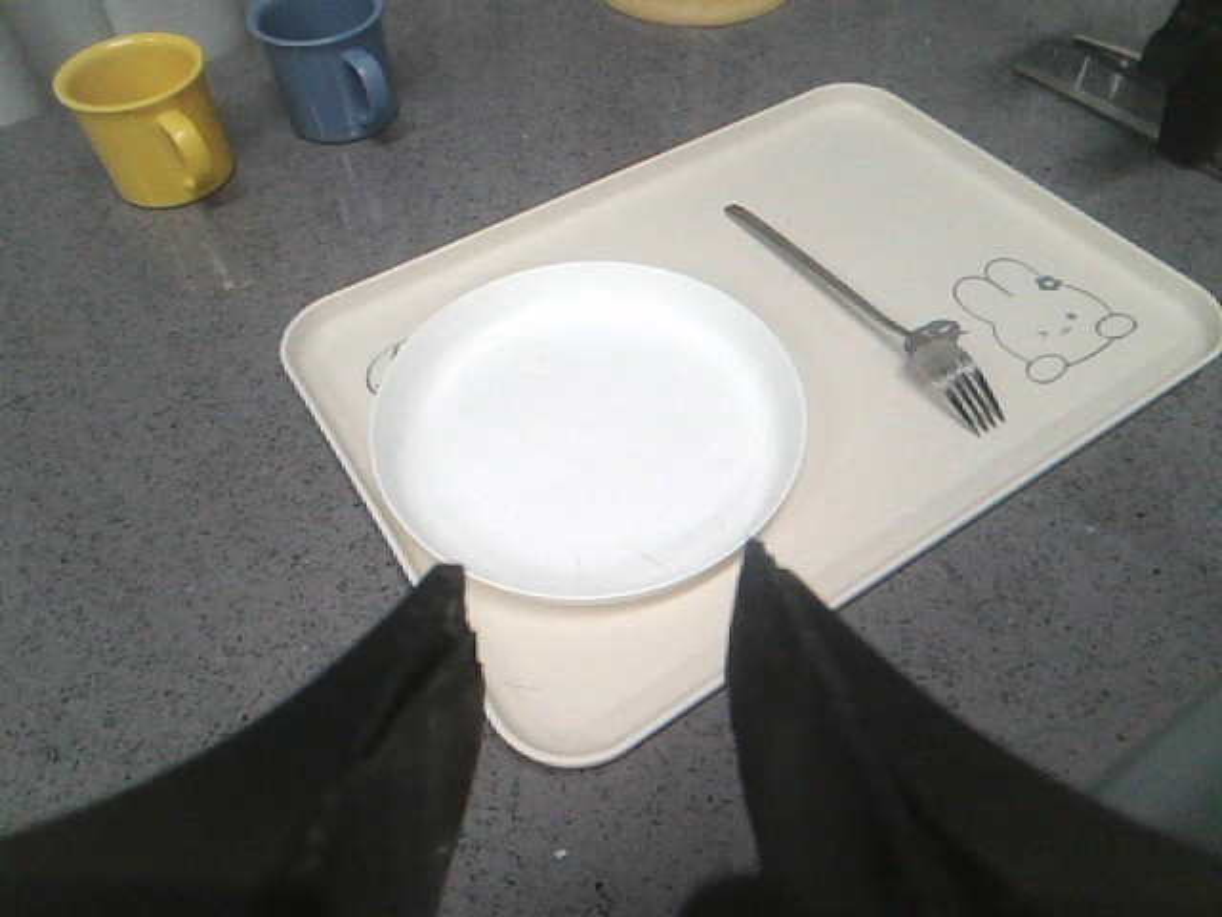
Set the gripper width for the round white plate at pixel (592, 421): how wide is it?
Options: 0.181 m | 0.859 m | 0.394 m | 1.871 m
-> 0.181 m
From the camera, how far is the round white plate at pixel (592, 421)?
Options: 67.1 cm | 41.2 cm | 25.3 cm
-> 41.2 cm
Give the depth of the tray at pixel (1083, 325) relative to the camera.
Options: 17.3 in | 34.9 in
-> 17.3 in
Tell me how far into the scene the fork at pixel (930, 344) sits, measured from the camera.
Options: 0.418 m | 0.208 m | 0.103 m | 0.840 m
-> 0.418 m
